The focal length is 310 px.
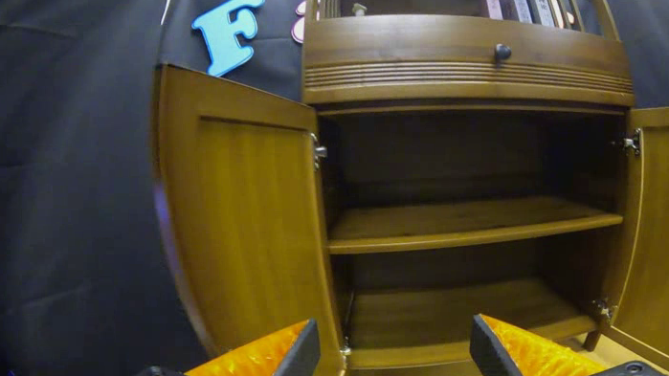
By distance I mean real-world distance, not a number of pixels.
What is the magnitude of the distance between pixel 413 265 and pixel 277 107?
2.100ft

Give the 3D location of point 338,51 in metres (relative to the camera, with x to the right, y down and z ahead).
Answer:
(-0.003, -0.211, 0.381)

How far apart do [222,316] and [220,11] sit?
3.357 feet

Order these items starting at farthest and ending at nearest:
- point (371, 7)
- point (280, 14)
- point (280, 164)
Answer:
point (280, 14), point (371, 7), point (280, 164)

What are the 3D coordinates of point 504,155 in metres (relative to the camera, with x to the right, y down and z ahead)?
(0.428, -0.097, 0.686)

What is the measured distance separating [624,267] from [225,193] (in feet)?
2.028

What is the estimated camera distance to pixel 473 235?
40.5 centimetres

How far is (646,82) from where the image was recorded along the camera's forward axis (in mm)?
597

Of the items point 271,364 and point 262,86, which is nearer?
point 271,364

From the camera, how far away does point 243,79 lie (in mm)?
840

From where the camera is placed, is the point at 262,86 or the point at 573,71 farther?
the point at 262,86

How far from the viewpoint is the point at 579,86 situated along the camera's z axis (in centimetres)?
32.8

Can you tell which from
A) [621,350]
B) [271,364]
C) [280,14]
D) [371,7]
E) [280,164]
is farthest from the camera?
[280,14]

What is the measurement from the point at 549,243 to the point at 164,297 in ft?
3.652

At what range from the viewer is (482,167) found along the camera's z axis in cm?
69.9

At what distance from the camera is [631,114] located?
0.311 meters

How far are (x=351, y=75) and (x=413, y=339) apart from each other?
0.561 metres

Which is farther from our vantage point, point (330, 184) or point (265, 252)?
point (330, 184)

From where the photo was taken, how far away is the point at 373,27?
37.2 cm

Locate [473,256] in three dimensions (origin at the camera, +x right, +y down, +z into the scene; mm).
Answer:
(369, 216, 748)

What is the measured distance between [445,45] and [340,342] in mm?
547

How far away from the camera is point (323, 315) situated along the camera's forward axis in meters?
0.397

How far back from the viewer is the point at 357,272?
30.91 inches
